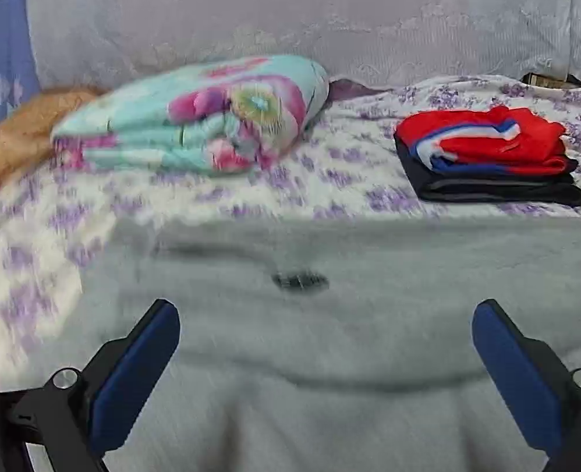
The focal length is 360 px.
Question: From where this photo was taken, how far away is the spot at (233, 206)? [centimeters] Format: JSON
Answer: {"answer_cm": 38.2}

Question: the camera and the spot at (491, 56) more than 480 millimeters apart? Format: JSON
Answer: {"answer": true}

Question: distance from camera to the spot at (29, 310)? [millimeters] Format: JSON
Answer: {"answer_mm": 240}

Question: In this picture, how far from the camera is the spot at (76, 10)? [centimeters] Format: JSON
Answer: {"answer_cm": 71.1}

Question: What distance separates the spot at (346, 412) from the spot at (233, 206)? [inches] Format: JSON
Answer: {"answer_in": 10.4}

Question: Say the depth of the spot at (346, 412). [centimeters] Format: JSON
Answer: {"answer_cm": 16.5}

